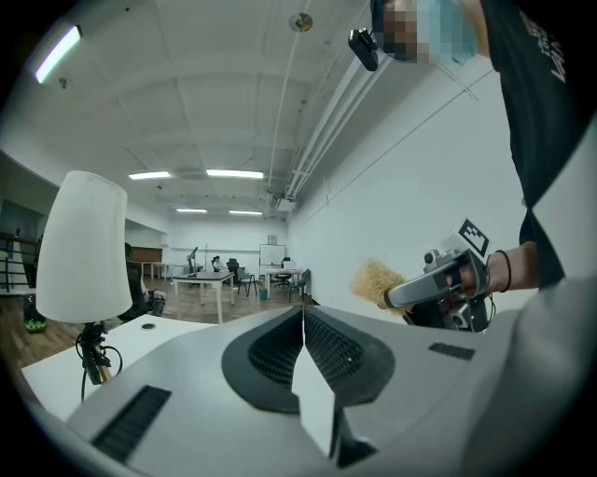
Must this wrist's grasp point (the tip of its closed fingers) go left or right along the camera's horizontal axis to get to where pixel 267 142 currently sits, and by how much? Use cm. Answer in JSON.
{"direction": "left", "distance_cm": 75.6}

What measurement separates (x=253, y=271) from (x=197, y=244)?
2.605m

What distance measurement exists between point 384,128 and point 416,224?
46.79 inches

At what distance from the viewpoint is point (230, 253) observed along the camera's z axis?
5454 mm

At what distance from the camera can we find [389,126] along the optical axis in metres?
1.185

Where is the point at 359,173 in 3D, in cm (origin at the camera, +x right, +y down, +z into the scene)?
(81.6, -87.1, 177.3)

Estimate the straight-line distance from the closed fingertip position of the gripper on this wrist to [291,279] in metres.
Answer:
5.587

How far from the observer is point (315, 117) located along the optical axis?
6.769ft

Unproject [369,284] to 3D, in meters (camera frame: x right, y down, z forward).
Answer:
(0.088, 0.061, 0.163)

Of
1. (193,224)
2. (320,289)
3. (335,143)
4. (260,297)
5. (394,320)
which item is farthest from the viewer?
(193,224)

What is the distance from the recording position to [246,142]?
8.968 feet

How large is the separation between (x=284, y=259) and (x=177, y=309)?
156.77 inches

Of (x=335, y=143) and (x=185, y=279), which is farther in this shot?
(x=335, y=143)

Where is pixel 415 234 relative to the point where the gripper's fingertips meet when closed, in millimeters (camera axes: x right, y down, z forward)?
(1004, -74, 931)

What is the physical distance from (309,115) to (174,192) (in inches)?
203.68

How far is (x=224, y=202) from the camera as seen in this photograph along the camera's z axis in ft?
16.434

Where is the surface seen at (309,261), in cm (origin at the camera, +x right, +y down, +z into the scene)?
(22.6, 64.1, 360.5)

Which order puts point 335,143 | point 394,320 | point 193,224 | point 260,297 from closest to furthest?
point 394,320 → point 335,143 → point 260,297 → point 193,224

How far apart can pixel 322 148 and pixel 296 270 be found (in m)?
3.263

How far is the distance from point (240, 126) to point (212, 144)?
0.902 m

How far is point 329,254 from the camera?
257.7 centimetres

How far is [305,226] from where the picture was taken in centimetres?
393.4

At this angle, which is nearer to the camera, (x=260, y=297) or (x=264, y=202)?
(x=260, y=297)

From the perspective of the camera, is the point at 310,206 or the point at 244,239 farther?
the point at 244,239

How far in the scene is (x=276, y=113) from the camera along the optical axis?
2.139m

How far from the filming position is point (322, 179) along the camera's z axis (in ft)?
9.587

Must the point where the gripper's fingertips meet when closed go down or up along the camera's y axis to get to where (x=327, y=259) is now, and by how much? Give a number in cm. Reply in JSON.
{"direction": "down", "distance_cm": 38.3}
